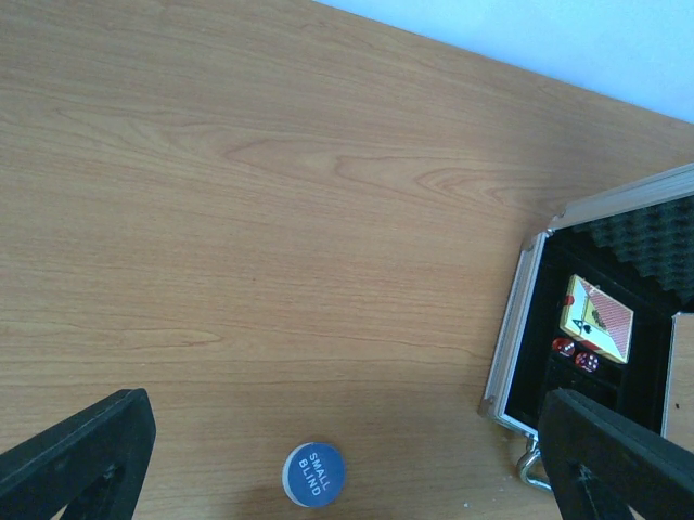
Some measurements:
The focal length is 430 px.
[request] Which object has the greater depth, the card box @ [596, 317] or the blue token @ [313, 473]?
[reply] the card box
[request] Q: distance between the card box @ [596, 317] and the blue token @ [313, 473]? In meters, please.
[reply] 0.344 m
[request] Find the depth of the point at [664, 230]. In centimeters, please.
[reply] 39.8 cm
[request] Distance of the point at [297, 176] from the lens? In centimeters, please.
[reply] 40.5 cm
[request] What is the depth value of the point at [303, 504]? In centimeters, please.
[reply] 32.3 cm
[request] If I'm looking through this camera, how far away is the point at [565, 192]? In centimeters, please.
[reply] 53.3 cm
